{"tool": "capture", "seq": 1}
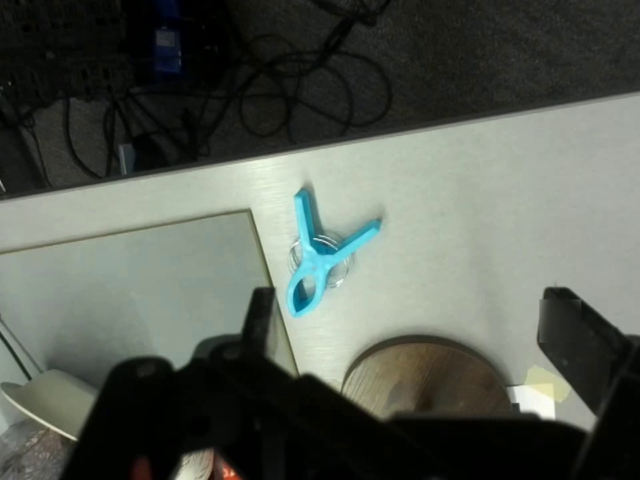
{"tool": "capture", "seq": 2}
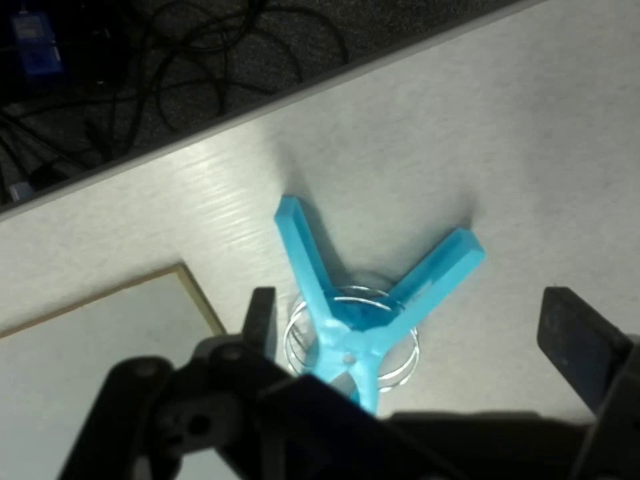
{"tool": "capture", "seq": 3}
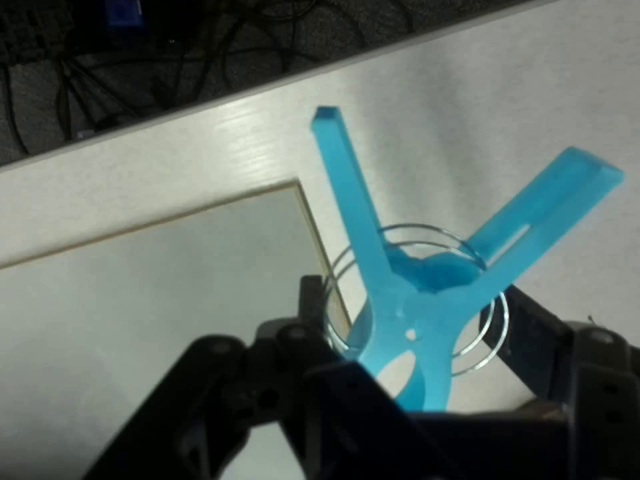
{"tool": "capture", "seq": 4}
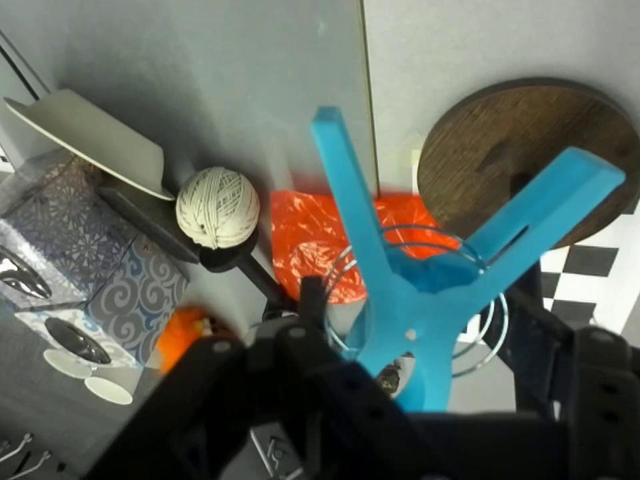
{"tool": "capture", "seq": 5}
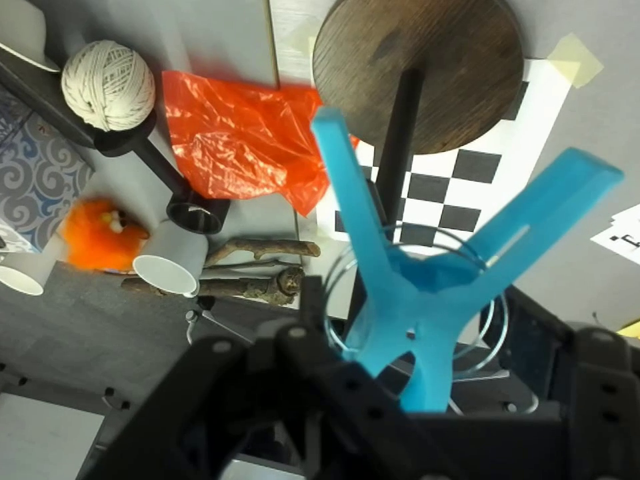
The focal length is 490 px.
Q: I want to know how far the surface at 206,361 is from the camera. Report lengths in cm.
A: ~11.0 centimeters
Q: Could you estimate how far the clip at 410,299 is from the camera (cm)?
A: ~15.2 centimeters
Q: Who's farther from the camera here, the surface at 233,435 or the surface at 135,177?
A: The surface at 135,177
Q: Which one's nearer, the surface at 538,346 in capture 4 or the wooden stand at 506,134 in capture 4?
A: The surface at 538,346 in capture 4
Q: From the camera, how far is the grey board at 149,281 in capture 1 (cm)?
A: ~50.9 centimeters
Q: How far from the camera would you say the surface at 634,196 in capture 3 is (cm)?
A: ~22.6 centimeters
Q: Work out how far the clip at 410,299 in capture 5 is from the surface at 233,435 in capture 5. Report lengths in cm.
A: ~6.7 centimeters
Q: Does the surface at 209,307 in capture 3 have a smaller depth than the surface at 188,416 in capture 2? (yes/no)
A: No
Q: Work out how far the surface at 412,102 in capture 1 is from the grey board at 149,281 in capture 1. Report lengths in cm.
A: ~79.6 centimeters
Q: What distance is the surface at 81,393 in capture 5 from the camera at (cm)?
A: ~426.3 centimeters
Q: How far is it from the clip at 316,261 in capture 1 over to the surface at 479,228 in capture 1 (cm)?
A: ~14.7 centimeters
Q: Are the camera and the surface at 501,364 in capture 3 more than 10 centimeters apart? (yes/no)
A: Yes
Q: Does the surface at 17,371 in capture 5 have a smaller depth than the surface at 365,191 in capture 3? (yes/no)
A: No
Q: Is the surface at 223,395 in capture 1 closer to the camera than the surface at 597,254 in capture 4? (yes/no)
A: Yes
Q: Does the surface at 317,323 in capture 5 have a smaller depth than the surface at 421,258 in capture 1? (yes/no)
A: Yes
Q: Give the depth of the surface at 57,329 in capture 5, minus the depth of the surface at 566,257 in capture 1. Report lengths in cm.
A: 273.9 centimeters
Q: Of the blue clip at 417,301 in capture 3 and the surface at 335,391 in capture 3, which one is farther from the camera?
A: The blue clip at 417,301 in capture 3
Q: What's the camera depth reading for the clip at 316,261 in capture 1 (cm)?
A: ~44.9 centimeters
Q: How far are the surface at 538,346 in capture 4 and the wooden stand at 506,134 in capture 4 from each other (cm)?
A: ~28.8 centimeters
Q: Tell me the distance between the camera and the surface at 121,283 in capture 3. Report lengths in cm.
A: ~27.4 centimeters
